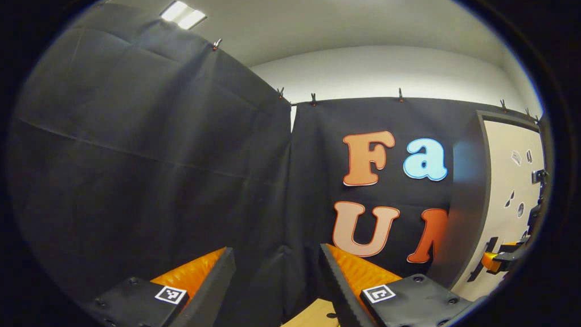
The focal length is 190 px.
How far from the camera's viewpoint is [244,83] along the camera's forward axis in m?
0.76

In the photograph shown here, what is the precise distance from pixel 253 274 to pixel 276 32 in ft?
7.93

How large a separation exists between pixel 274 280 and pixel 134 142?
92.9 centimetres

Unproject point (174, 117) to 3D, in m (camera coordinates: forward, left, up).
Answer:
(0.473, 0.364, 0.170)

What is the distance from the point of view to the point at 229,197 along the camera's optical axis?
65.4 cm

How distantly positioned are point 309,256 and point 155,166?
841 mm

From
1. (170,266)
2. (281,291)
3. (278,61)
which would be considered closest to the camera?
(170,266)

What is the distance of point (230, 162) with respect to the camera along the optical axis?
2.209 feet

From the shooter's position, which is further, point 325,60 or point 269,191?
point 325,60

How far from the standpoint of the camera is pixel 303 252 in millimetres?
838

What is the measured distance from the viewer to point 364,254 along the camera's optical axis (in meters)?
0.68

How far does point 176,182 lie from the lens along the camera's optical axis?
1.571 ft

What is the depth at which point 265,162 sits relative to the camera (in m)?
0.85

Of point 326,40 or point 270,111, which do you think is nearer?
point 270,111

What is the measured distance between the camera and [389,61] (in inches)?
50.05

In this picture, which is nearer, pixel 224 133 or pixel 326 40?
pixel 224 133

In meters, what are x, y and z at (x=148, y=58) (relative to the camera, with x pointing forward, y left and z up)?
(0.354, 0.448, 0.394)

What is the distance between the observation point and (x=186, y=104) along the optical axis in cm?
51.1

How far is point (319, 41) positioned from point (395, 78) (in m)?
0.99

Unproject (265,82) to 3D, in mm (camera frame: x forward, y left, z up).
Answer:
(889, 129, 499)

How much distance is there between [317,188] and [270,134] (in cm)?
39.9

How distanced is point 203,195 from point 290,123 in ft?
2.33

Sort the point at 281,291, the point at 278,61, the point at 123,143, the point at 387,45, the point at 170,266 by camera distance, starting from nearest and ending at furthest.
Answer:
the point at 123,143, the point at 170,266, the point at 281,291, the point at 387,45, the point at 278,61
